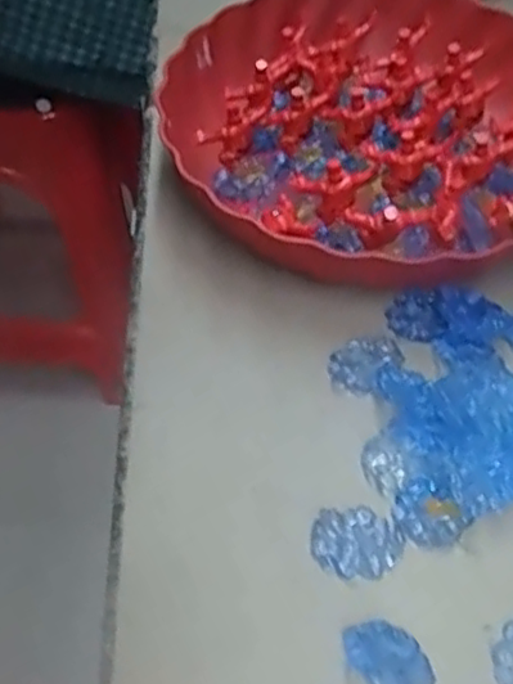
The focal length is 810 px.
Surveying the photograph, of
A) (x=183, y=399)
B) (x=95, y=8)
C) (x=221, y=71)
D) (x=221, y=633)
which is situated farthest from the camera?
(x=95, y=8)

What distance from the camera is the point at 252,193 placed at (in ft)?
1.582

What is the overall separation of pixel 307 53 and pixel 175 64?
0.271ft

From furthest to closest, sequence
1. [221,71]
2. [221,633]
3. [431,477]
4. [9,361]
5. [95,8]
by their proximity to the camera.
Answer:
1. [9,361]
2. [95,8]
3. [221,71]
4. [431,477]
5. [221,633]

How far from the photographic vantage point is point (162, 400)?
39.6 cm

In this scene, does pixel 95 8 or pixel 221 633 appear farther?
pixel 95 8

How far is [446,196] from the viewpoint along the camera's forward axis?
1.391 feet

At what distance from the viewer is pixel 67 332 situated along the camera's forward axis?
3.830ft

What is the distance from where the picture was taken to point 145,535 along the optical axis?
0.349m

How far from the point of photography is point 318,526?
35.0 centimetres

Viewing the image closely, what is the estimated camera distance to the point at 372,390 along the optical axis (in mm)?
399

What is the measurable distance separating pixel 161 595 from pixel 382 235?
0.677ft

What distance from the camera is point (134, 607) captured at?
0.330 m

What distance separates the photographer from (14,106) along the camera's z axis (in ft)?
2.983

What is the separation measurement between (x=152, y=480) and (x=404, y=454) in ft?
0.378

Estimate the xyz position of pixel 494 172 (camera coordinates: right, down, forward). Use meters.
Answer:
(0.134, -0.095, 0.472)

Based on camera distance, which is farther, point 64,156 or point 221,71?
point 64,156

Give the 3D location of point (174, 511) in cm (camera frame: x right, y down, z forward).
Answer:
(-3.7, 7.5, 35.6)

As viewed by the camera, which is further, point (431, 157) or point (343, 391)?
point (431, 157)

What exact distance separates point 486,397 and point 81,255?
0.805 m

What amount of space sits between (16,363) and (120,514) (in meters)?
0.897

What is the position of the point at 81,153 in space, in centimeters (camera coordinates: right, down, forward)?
(-20.5, -21.9, 95.3)

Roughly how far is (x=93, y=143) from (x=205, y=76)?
1.502ft
